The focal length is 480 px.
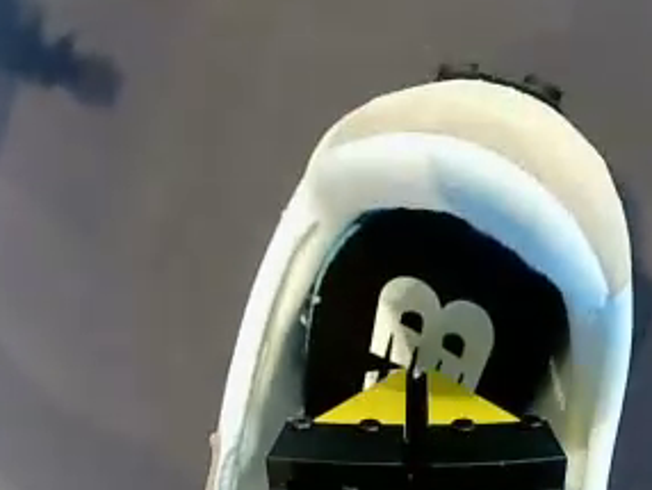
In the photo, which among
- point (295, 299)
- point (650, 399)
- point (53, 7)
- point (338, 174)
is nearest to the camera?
point (338, 174)

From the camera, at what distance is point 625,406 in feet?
0.49

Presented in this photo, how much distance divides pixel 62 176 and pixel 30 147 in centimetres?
4.0

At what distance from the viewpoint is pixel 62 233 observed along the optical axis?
0.777 feet

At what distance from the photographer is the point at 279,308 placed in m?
0.10

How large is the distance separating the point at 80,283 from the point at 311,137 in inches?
5.86

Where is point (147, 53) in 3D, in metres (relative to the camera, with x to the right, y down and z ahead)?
(-0.092, -0.091, 0.214)

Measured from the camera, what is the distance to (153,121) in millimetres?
212

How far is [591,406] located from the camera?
8.1cm

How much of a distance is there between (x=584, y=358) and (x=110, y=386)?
22.9 centimetres

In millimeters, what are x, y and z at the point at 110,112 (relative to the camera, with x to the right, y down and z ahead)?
(-113, -63, 222)

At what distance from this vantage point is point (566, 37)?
15.2cm

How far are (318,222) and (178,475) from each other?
19.4 centimetres

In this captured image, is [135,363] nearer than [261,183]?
No

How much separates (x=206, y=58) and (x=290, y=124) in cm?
5.6

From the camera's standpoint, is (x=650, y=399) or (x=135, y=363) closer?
(x=650, y=399)

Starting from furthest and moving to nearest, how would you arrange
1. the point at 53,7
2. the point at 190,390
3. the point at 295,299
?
the point at 53,7 → the point at 190,390 → the point at 295,299

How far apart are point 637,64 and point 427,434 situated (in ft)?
0.50

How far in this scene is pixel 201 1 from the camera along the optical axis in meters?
0.20

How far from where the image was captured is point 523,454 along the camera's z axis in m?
0.07

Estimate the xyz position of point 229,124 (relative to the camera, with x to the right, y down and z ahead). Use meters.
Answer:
(-0.043, -0.050, 0.198)

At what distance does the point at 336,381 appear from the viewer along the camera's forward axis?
11.5 centimetres

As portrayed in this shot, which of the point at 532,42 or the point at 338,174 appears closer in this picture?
the point at 338,174
